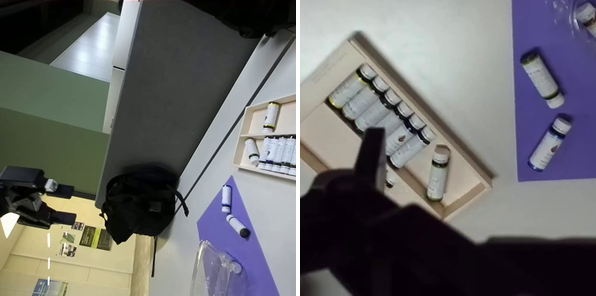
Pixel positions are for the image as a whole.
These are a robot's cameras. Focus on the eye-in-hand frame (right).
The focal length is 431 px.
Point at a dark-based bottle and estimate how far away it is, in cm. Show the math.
Pixel: (541, 79)
Edge pixels: (526, 54), (560, 106)
Span in the image = sqrt((560 - 526)^2 + (106 - 54)^2) = 62 px
Physical span ≈ 8.4 cm
Distance = focal length * physical span / span in the image = 431 * 8.4 / 62 = 58.4 cm
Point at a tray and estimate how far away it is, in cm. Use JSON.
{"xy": [464, 177], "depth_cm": 63.1}
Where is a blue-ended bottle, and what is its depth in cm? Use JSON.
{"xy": [549, 144], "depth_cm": 58.0}
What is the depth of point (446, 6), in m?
0.55
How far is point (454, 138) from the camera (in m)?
0.61
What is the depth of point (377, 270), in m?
0.10
